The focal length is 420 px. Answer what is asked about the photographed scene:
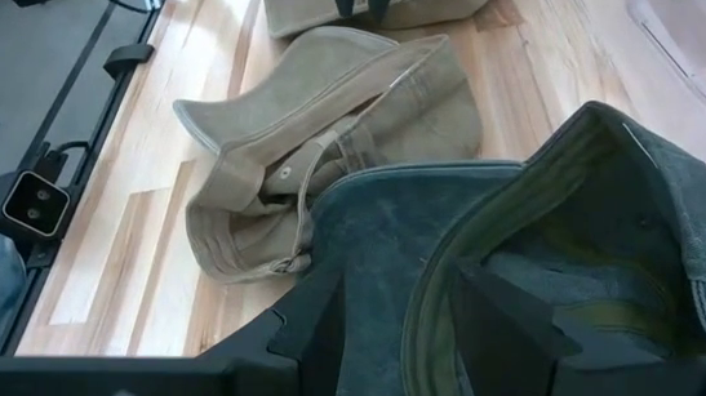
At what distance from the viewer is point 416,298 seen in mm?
237

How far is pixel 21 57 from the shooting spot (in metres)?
2.542

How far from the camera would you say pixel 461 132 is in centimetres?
29.1

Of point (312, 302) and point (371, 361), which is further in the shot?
point (371, 361)

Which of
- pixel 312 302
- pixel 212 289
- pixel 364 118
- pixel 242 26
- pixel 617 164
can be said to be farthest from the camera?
pixel 242 26

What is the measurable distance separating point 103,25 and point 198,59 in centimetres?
259.4

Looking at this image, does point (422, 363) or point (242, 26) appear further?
point (242, 26)

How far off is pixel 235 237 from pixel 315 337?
0.233 meters

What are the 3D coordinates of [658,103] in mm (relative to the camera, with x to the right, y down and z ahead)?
(205, -63, 275)

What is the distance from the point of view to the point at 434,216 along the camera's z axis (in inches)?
9.21

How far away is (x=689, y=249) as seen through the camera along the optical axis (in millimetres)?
145

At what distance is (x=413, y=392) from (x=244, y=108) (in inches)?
10.95

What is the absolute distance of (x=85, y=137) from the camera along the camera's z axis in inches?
16.68

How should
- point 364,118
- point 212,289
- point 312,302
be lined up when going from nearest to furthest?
1. point 312,302
2. point 364,118
3. point 212,289

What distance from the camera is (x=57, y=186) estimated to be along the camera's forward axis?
36.1 cm

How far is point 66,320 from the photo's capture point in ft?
1.015

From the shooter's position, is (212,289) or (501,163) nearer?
(501,163)

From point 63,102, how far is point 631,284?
2569 millimetres

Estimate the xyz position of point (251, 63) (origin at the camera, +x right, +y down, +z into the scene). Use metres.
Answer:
(-0.102, -0.135, 0.420)

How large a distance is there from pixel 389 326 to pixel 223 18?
407 millimetres

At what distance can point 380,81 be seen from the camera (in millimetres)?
321

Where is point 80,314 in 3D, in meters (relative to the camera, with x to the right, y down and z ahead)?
(-0.202, 0.086, 0.310)

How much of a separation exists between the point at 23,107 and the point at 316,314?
9.193ft
